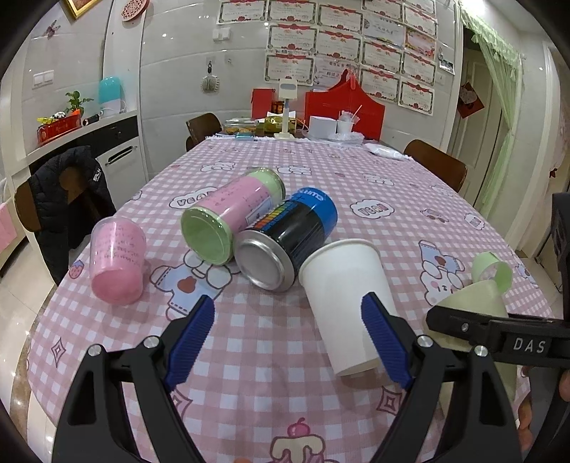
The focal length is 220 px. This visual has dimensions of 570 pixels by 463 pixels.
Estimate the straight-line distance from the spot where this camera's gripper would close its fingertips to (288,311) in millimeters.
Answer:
67

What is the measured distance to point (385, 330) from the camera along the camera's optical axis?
81mm

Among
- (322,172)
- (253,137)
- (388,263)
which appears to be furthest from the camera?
(253,137)

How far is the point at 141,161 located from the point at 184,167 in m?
1.141

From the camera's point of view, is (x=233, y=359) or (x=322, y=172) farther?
(x=322, y=172)

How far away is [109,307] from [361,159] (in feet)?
2.281

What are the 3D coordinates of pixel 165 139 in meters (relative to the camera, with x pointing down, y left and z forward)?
(-0.652, 0.798, 1.188)

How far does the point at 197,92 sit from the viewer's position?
40.42 inches

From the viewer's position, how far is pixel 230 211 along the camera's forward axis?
0.667 feet

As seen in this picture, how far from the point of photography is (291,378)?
0.139 m

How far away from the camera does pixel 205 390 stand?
123mm

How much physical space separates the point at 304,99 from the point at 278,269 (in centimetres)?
123.8

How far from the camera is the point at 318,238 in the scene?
0.682ft

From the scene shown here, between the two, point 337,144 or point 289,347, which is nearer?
point 289,347

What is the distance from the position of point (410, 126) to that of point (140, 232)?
154.5 centimetres

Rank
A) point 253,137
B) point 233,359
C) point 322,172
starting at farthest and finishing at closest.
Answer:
point 253,137
point 322,172
point 233,359

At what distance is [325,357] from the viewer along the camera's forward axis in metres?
0.155

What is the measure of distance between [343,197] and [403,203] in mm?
135

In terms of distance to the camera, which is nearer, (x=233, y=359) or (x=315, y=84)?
(x=233, y=359)

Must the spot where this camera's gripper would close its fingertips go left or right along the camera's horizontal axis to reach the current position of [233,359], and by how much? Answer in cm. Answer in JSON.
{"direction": "left", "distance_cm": 4.1}

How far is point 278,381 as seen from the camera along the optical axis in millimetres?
136

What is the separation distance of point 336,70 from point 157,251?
4.283ft

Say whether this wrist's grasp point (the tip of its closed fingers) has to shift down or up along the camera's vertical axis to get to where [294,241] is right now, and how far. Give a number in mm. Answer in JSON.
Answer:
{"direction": "up", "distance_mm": 32}

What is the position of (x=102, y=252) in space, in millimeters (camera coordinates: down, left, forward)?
(13, 171, 150)

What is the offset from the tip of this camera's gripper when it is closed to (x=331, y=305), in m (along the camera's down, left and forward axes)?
(0.011, -0.030, 0.012)

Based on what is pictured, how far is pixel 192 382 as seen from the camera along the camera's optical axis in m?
0.126

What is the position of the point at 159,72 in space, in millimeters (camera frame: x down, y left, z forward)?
(-1041, 800, 901)
